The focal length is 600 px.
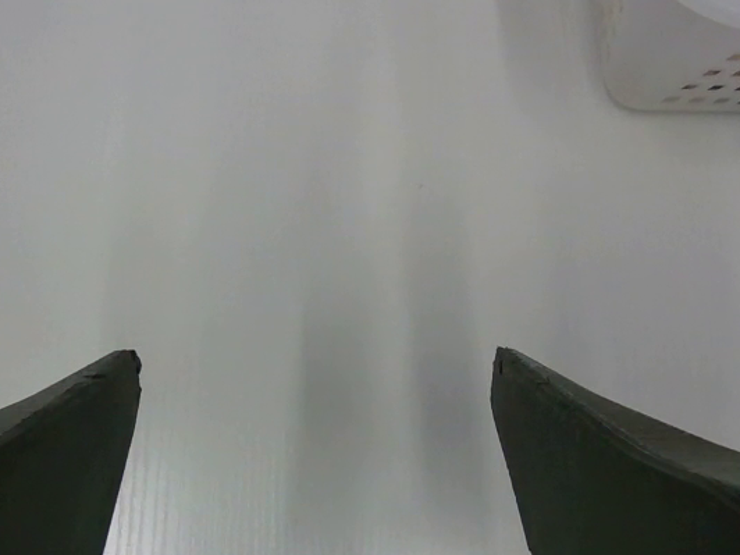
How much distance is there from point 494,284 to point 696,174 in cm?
10.4

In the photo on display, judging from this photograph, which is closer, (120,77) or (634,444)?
(634,444)

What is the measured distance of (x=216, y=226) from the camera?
26.0 cm

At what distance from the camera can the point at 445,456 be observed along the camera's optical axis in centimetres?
23.5

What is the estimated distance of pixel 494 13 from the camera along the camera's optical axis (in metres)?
0.299

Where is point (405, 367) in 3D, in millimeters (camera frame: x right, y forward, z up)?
(14, 245, -37)

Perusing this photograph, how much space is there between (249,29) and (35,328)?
6.78 inches

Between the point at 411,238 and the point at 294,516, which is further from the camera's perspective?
the point at 411,238

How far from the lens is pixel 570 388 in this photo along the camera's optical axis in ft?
0.377

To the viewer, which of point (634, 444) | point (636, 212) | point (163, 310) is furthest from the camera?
point (636, 212)

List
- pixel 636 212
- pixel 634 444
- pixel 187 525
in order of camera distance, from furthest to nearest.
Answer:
1. pixel 636 212
2. pixel 187 525
3. pixel 634 444

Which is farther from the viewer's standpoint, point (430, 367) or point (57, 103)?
point (57, 103)

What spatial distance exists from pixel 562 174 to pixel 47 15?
26.1cm

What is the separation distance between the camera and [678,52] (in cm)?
22.3

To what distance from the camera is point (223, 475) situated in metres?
0.229

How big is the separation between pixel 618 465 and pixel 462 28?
9.99 inches

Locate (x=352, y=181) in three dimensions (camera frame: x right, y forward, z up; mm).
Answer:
(-8, 269, 43)

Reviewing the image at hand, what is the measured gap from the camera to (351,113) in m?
0.280

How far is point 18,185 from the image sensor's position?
0.262m

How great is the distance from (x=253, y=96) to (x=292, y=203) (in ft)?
0.192

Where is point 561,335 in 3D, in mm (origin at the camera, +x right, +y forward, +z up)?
(77, 252, -24)

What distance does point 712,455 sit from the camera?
0.085 m

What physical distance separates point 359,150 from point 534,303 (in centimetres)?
10.2
